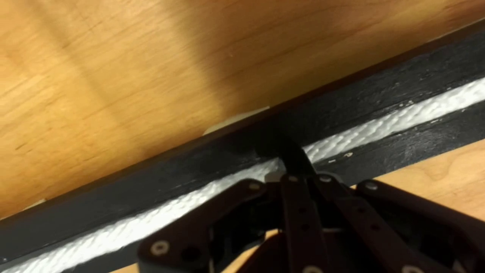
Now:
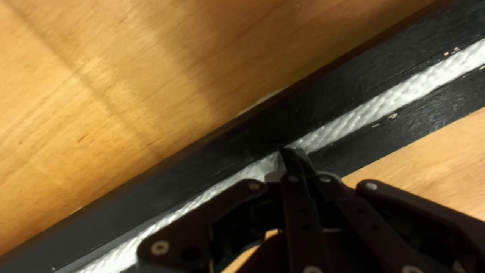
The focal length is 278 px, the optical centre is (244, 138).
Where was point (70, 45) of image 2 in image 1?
[14, 61]
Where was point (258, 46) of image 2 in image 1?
[193, 84]
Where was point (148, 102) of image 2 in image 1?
[87, 121]
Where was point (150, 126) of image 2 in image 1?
[87, 144]
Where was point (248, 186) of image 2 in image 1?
on the gripper
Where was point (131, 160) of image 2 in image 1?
[67, 172]
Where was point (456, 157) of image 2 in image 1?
hidden
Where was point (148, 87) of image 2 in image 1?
[87, 108]
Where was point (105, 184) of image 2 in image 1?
[40, 191]
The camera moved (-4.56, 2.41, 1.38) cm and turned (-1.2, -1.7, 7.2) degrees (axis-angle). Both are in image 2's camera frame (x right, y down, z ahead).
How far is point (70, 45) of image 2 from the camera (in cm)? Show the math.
Match in image 1: (14, 61)
Lens distortion: small
Without the rotation = (14, 61) rotated by (1.2, 1.7, -7.2) degrees = (19, 85)
Parallax in x = 19 - 70 = -51 px
Pixels from centre = 19 - 244 = -225 px
Depth = (focal length * move right - pixels from centre * move ahead) / parallax = (278 * (-4.56) - (-225) * 1.38) / (-51) = (-1267.68 - (-310.5)) / (-51) = -957.18 / (-51) = 18.8 cm
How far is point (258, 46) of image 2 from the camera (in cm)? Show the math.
Match in image 1: (193, 84)
Lens distortion: small
Without the rotation = (193, 84) rotated by (1.2, 1.7, -7.2) degrees = (195, 85)
Parallax in x = 195 - 258 = -63 px
Pixels from centre = 195 - 244 = -49 px
Depth = (focal length * move right - pixels from centre * move ahead) / parallax = (278 * (-4.56) - (-49) * 1.38) / (-63) = (-1267.68 - (-67.62)) / (-63) = -1200.06 / (-63) = 19.0 cm
